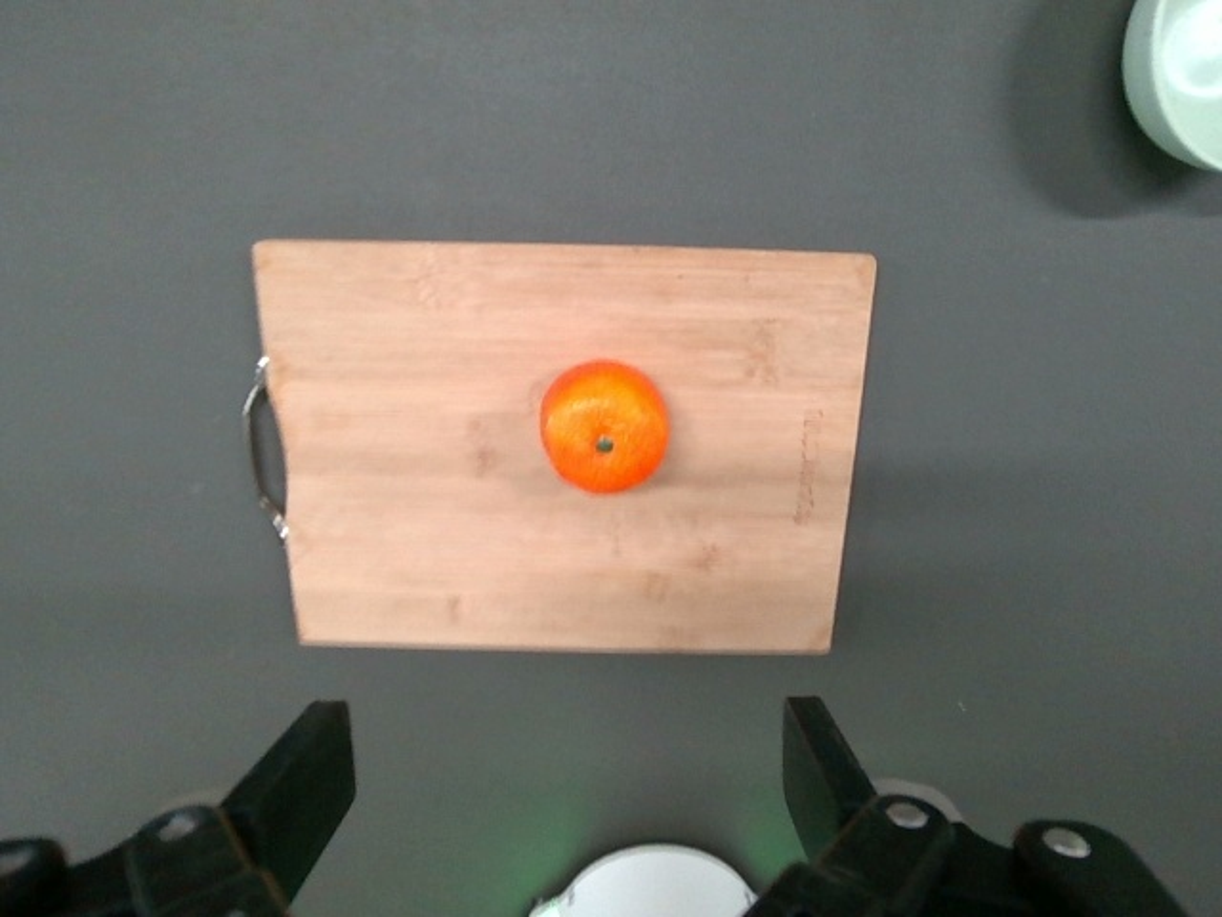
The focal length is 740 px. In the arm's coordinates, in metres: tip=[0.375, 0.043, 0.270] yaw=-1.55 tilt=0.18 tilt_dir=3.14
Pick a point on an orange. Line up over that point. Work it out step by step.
Orange: at (606, 426)
Spot straight below the gripper: (597, 476)
Error right in the image ≈ 0.006 m
Error up in the image ≈ 0.026 m
Image right, in the arm's axes = (cos(yaw), sin(yaw)) = (cos(-1.55), sin(-1.55)) = (0.021, -1.000)
Image up, in the arm's axes = (-sin(yaw), cos(yaw)) = (1.000, 0.021)
Move = error right × image right + error up × image up = 0.006 × (0.021, -1.000) + 0.026 × (1.000, 0.021) = (0.026, -0.005) m
Goal = tip + move = (0.375, 0.043) + (0.026, -0.005) = (0.401, 0.038) m
Distance to move = √(0.026² + (-0.005)²) = 0.026 m
Lined up to begin with (within 0.02 m)? 0.026 ≥ 0.02, so no
